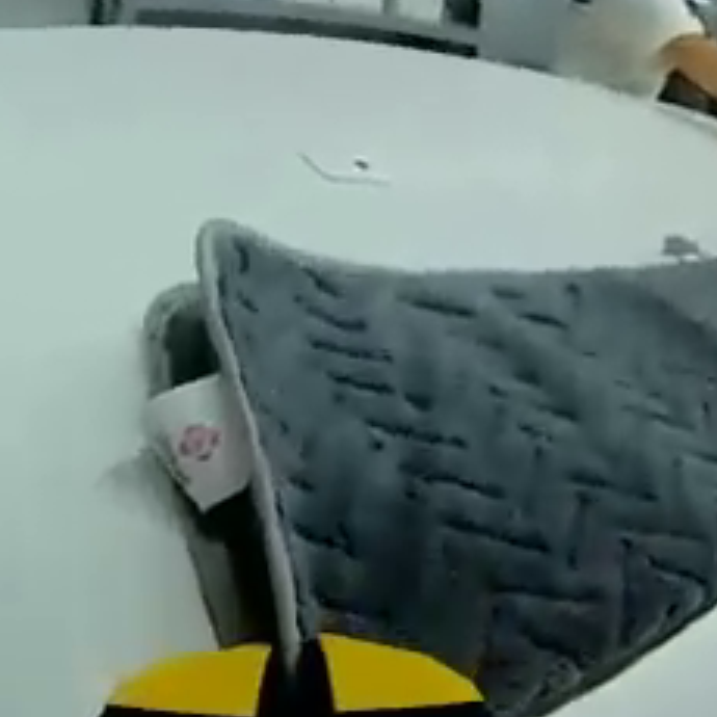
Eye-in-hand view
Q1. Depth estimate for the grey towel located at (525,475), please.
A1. 16.7 centimetres

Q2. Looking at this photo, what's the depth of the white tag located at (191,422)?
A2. 16.7 centimetres

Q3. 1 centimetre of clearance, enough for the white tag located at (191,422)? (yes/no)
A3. no

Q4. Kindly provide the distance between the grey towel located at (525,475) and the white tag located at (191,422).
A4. 9.0 centimetres

